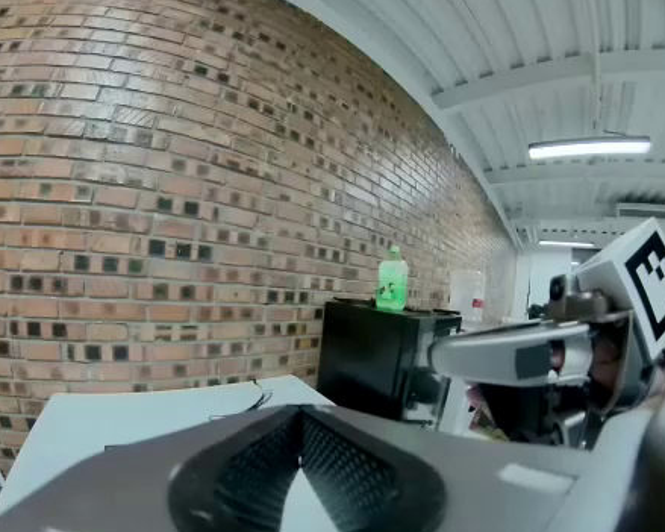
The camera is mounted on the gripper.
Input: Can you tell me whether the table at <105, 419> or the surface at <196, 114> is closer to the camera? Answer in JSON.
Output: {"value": "table at <105, 419>"}
